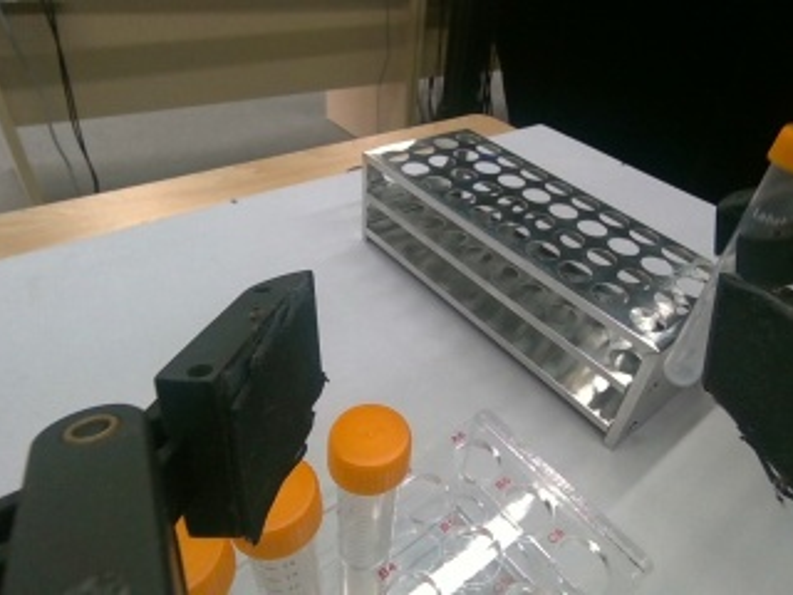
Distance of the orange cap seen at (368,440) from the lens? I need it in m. approx. 0.132 m
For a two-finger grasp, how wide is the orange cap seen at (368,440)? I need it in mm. approx. 19 mm
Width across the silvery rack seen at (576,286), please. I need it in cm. approx. 11.3 cm
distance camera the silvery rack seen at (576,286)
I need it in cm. approx. 28.0 cm
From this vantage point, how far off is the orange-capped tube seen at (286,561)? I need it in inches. approx. 4.8 in
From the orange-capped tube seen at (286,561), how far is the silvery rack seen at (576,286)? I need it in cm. approx. 19.8 cm
